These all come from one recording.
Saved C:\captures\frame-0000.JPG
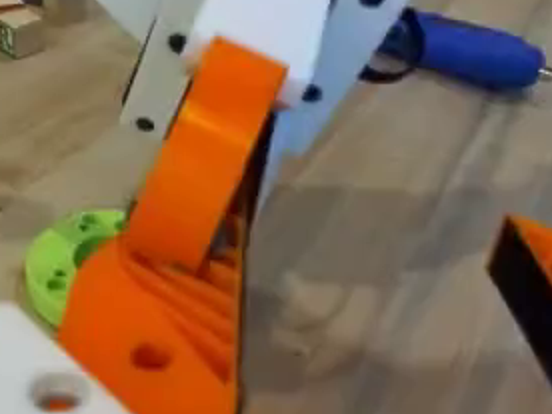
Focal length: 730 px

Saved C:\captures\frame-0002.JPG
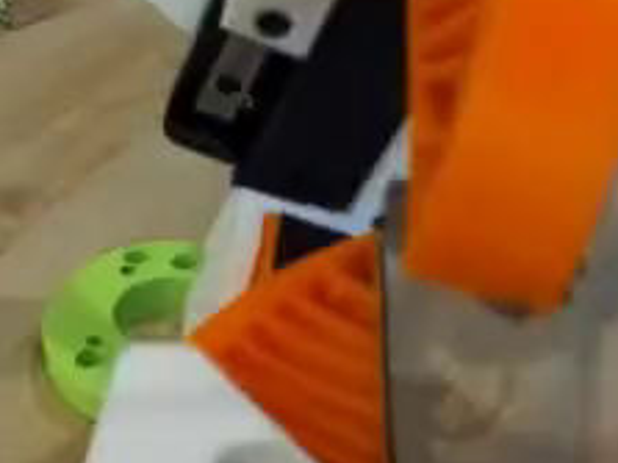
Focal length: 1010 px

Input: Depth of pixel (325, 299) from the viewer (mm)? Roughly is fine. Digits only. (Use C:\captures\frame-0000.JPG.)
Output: 418
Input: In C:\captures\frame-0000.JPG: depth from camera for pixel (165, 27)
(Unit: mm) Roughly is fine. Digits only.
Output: 240
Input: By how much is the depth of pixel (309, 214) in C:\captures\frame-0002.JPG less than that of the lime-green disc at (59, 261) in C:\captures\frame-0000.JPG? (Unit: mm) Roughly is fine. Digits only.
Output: 162
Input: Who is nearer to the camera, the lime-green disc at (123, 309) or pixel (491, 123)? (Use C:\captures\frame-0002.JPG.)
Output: pixel (491, 123)
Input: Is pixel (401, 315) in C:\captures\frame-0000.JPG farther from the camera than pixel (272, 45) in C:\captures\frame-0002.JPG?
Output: yes
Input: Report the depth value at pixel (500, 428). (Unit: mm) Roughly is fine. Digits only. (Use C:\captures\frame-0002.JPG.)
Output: 367
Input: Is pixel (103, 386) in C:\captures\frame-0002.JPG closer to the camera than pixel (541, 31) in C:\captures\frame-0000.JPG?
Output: yes
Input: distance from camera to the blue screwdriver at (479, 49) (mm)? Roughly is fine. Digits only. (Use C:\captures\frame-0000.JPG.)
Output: 639
